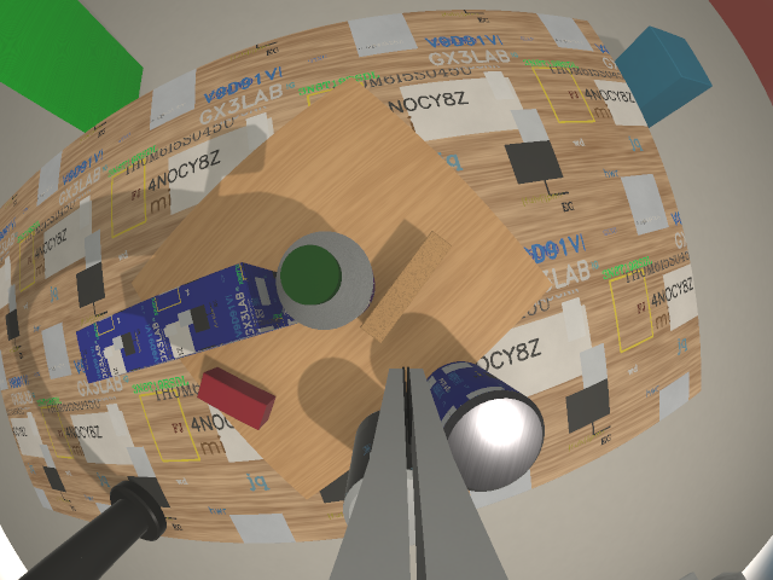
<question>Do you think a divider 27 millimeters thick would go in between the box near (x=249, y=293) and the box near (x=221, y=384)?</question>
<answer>no</answer>
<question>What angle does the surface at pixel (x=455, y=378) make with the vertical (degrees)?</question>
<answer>approximately 0 degrees</answer>
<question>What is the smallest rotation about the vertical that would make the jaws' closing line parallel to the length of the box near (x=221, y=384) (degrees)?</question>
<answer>approximately 22 degrees</answer>
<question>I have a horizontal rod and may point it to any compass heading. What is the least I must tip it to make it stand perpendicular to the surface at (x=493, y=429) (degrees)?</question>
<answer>approximately 90 degrees</answer>
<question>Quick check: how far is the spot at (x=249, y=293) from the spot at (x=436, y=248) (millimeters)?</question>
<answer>approximately 143 millimeters</answer>
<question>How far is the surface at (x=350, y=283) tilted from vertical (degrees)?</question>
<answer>approximately 34 degrees</answer>
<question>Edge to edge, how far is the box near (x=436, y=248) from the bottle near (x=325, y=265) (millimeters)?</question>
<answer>approximately 4 millimeters</answer>
